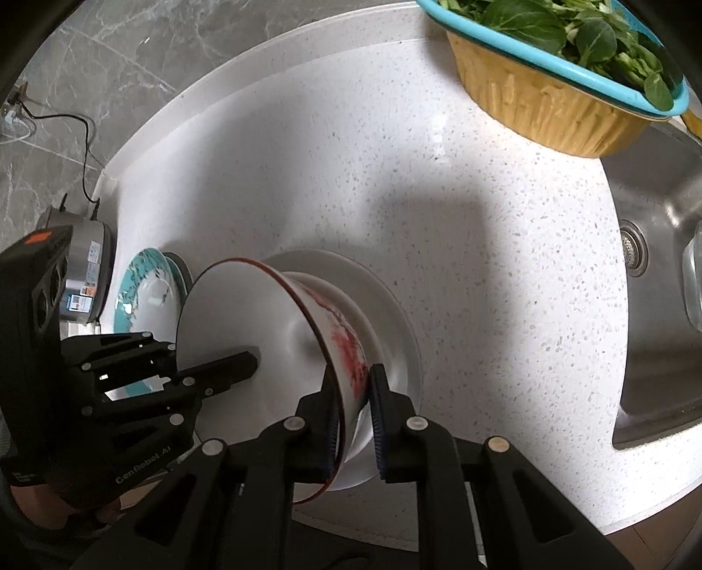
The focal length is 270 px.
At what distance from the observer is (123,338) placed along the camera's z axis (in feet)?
0.44

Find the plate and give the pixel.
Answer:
[395, 316]

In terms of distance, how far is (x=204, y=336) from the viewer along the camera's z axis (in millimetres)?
140

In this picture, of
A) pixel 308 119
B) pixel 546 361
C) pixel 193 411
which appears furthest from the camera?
pixel 308 119

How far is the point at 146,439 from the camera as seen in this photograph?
0.250 feet

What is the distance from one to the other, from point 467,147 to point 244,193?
0.813ft

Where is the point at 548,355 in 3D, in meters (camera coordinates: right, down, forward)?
(0.153, 0.039, 0.167)

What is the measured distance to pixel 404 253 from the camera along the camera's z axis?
20.8cm

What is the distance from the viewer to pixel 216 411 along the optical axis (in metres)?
0.14

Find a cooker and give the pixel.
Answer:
(88, 272)

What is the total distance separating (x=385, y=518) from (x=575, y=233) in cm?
30.6

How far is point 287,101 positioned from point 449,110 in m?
0.21

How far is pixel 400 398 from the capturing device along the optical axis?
94 mm

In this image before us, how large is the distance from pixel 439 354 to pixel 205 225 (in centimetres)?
31.5

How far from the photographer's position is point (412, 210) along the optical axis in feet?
0.69

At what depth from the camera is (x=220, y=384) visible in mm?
130

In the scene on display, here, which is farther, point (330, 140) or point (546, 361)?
point (330, 140)

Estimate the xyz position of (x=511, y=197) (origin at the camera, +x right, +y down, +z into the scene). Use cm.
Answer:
(13.1, -8.9, 18.1)

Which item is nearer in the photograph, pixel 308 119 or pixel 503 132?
pixel 503 132
